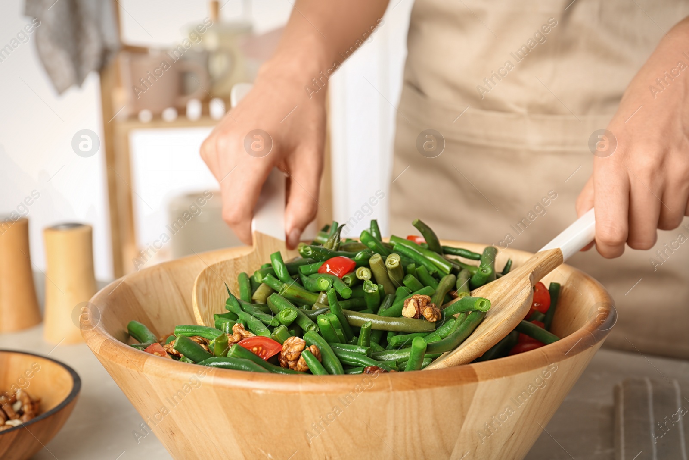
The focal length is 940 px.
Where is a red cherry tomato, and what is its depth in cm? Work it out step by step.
Position in the image: (261, 346)
Opposite edges: (237, 342), (282, 350)
Size in pixels = sqrt((282 - 237)**2 + (350 - 342)**2) = 46 px
Physical size ~ 2.6 cm
Distance from the camera = focal length * physical size / size in pixels = 940 * 2.6 / 46 = 53.1 cm
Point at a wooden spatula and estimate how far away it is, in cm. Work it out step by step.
Position in the image: (518, 293)
Opposite edges: (439, 367), (592, 210)
Size in pixels = sqrt((592 - 439)**2 + (367 - 210)**2) = 219 px
Physical size ~ 13.7 cm
Distance from the camera = focal length * physical size / size in pixels = 940 * 13.7 / 219 = 58.8 cm
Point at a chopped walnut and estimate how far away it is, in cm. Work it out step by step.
Position in the image: (296, 355)
Opposite edges: (277, 356), (320, 352)
Size in pixels = sqrt((320 - 277)**2 + (356 - 352)**2) = 43 px
Physical size ~ 2.5 cm
Distance from the camera = focal length * physical size / size in pixels = 940 * 2.5 / 43 = 54.7 cm
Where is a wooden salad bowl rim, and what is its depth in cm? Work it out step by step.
Position in the image: (338, 381)
Opposite edges: (86, 340), (594, 344)
Size in pixels = sqrt((594 - 86)**2 + (344 - 340)**2) = 508 px
Physical size ~ 25.6 cm
Distance from the camera = focal length * physical size / size in pixels = 940 * 25.6 / 508 = 47.4 cm
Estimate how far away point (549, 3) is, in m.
0.861
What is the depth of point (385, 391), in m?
0.452
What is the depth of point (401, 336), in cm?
56.8
